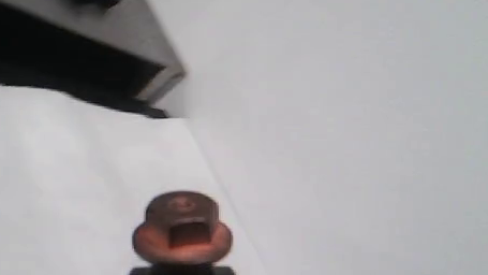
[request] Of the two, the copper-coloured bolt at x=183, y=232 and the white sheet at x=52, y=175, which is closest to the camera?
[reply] the copper-coloured bolt
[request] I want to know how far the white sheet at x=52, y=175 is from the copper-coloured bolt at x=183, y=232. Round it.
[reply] 0.44 metres
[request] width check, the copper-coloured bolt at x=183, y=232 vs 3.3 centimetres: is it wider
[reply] no
